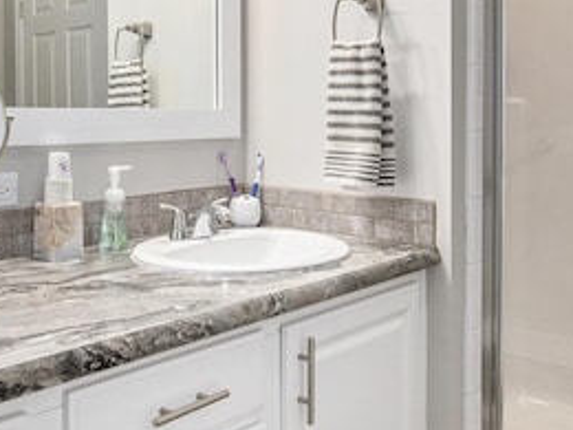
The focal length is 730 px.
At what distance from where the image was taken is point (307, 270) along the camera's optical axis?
4.86ft

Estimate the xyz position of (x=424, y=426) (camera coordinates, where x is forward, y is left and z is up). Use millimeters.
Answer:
(1797, -304, -475)

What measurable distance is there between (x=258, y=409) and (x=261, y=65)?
3.36 feet

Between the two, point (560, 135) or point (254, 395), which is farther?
point (560, 135)

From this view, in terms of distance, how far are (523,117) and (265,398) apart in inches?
49.9

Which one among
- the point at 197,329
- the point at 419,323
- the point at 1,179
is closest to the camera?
the point at 197,329

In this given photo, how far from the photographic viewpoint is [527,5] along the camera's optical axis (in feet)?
6.76

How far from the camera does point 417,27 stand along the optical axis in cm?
171

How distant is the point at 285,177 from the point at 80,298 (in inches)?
34.7

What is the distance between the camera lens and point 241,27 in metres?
2.01

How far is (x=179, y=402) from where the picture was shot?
3.82 ft

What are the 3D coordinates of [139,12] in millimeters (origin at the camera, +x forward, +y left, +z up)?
(1782, 371, 513)

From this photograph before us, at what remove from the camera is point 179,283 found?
1.36 metres

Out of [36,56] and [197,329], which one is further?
[36,56]

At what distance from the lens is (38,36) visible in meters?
1.52

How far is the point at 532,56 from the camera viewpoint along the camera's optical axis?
2.13 metres

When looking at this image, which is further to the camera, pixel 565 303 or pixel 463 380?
pixel 565 303

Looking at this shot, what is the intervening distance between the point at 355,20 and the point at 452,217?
53 cm

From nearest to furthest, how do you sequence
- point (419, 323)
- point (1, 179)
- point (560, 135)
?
point (1, 179)
point (419, 323)
point (560, 135)

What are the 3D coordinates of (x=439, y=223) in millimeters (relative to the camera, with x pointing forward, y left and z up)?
(1740, -341, -13)

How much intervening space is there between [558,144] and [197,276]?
1395 millimetres

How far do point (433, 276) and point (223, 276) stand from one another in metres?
0.57

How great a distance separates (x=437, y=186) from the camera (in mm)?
1728
